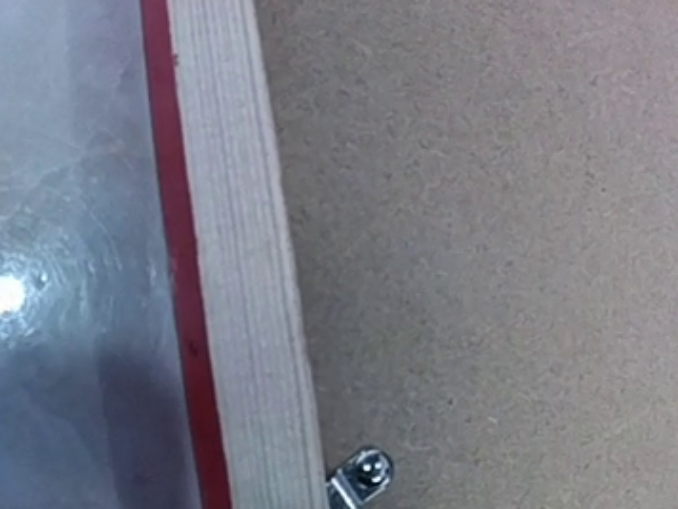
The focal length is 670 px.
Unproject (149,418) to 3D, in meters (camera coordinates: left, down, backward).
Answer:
(0.031, 0.027, -0.105)

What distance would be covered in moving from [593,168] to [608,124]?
0.014 meters

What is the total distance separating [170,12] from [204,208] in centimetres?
3.2

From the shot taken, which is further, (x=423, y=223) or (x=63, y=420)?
(x=423, y=223)

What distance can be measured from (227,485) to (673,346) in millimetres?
113

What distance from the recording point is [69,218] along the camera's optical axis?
0.106 m

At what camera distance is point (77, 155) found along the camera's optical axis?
0.108m

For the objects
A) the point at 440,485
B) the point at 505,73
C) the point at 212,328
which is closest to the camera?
the point at 212,328

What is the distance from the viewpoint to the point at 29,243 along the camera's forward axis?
0.336ft

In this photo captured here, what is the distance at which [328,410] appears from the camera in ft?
0.354

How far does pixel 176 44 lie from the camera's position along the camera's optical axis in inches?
3.85

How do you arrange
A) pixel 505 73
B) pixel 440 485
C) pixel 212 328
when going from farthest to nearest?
pixel 505 73, pixel 440 485, pixel 212 328

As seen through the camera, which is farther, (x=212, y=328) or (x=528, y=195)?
(x=528, y=195)

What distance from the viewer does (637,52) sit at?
16.1 cm

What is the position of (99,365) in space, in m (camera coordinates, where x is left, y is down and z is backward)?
(0.039, 0.018, -0.104)

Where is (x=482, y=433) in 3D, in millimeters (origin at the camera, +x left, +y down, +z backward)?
(-27, 32, -120)

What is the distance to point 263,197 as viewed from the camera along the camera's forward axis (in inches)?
3.90

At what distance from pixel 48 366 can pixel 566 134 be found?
0.115 meters

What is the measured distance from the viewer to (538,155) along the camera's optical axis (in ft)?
0.451

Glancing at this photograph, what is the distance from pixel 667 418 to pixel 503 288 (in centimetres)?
5.7

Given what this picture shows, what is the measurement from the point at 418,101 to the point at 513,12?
39 millimetres

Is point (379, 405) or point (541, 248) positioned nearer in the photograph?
point (379, 405)

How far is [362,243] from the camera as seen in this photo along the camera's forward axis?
0.380ft
